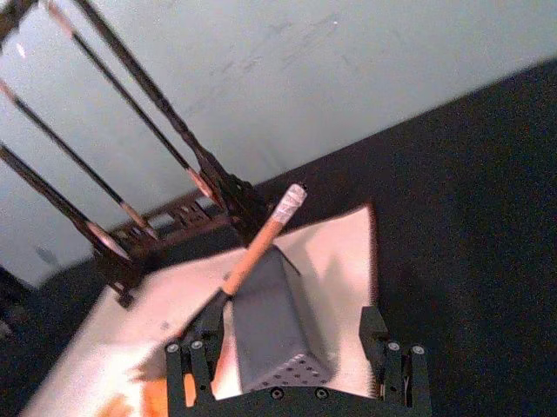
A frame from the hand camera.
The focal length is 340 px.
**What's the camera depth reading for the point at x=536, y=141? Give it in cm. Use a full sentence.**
Looking through the camera, the point at x=536, y=141 is about 30.3 centimeters away.

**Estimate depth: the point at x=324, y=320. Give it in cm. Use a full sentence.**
The point at x=324, y=320 has a depth from the camera of 29.4 centimeters.

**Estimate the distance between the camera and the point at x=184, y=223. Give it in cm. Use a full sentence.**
Seen from the camera, the point at x=184, y=223 lies at a depth of 44.3 centimeters.

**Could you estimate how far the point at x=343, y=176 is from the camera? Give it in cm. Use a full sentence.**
From the viewpoint of this photo, the point at x=343, y=176 is 44.5 centimeters away.

